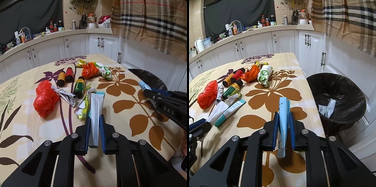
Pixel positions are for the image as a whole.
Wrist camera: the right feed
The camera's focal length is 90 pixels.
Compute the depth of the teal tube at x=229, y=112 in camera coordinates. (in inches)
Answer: around 6.1 in
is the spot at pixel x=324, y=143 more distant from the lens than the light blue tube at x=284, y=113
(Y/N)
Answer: N
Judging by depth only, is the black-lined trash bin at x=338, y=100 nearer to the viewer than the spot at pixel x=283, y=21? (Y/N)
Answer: Y
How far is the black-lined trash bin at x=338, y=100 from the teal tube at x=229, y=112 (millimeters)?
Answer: around 428 mm
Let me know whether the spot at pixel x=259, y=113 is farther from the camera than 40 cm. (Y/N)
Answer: N
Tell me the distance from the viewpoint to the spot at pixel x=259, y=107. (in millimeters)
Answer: around 170 mm
